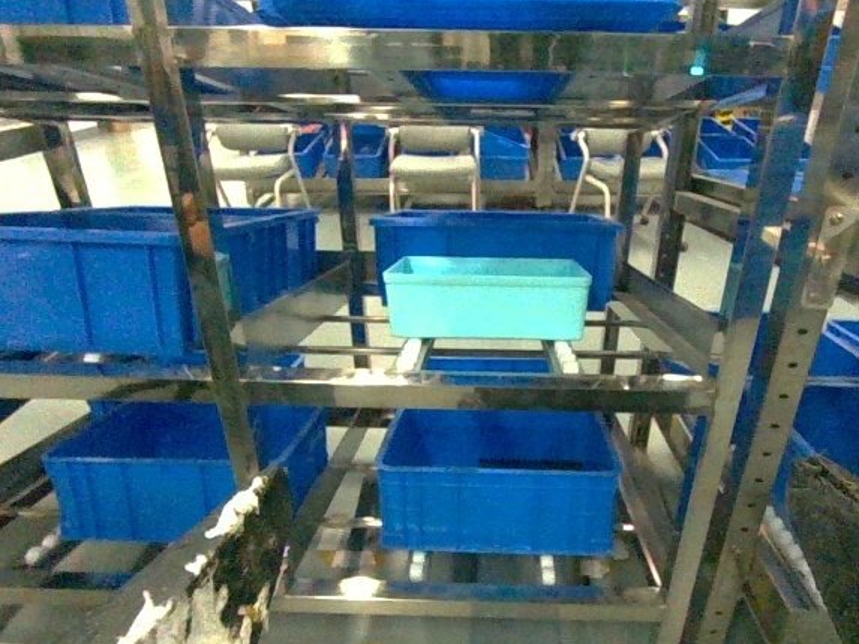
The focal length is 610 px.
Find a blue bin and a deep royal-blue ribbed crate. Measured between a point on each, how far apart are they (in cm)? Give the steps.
Blue bin: at (477, 483), depth ≈ 105.7 cm
Deep royal-blue ribbed crate: at (520, 235), depth ≈ 117.1 cm
Difference in the image plane ≈ 45.9 cm
Depth difference = 117.1 − 105.7 = 11.4 cm
Total distance = √(difference in the image plane² + depth difference²) = √(45.9² + 11.4²) = 47.3 cm
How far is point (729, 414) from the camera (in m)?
0.82
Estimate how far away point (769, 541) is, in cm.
107.2
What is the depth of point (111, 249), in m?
0.80
